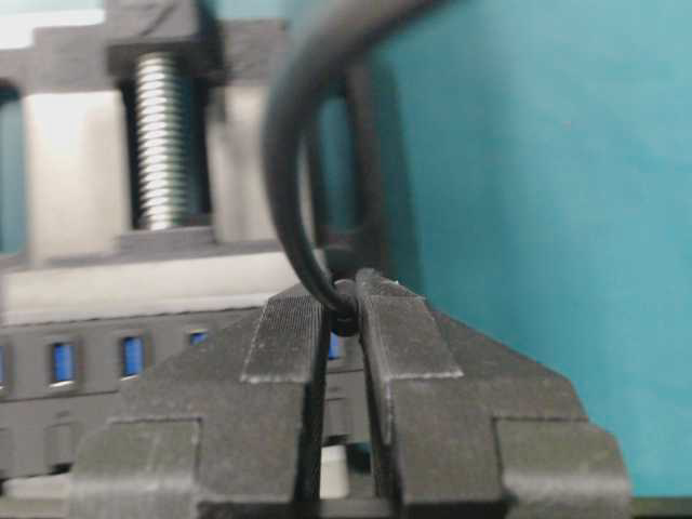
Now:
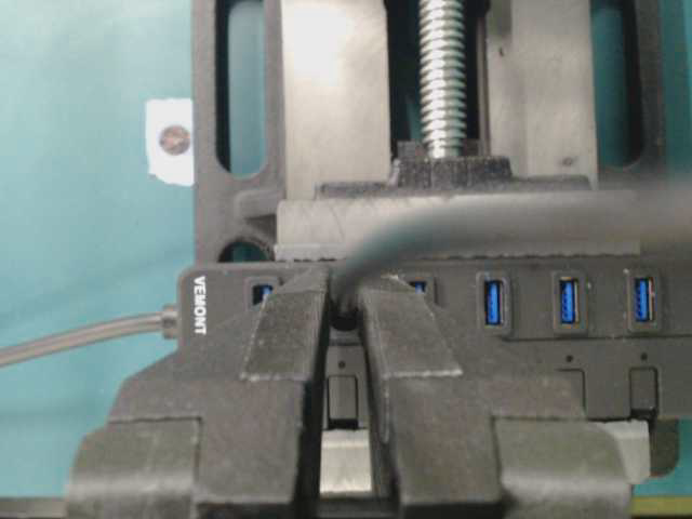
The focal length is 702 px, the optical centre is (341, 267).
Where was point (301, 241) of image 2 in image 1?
[28, 307]
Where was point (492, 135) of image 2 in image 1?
[217, 209]
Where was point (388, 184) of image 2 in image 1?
[107, 254]
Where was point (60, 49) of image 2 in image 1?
out of view
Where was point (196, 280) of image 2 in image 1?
out of view
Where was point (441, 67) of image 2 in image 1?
[159, 153]
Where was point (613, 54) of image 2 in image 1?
[342, 136]
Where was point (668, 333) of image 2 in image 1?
[355, 368]
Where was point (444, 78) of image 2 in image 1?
[163, 161]
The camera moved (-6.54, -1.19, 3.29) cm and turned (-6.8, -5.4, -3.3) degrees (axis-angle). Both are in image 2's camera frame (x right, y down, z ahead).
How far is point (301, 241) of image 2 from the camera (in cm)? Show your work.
Same point in image 1: (28, 307)
Lens distortion: small
Corrected for the turn = (28, 307) rotated by (6.8, 5.4, 3.3) degrees = (105, 208)
Parallax in x = 105 - 301 = -196 px
Pixels from centre = 105 - 341 = -236 px
Depth = (focal length × move right - pixels from centre × move ahead) / parallax = (702 × (-6.54) - (-236) × 3.29) / (-196) = (-4591.08 - (-776.44)) / (-196) = -3814.64 / (-196) = 19.5 cm
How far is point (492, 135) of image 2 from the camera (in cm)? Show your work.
Same point in image 1: (217, 209)
Lens distortion: small
Corrected for the turn = (217, 209) rotated by (6.8, 5.4, 3.3) degrees = (289, 120)
Parallax in x = 289 - 492 = -203 px
Pixels from centre = 289 - 341 = -52 px
Depth = (focal length × move right - pixels from centre × move ahead) / parallax = (702 × (-6.54) - (-52) × 3.29) / (-203) = (-4591.08 - (-171.08)) / (-203) = -4420 / (-203) = 21.8 cm
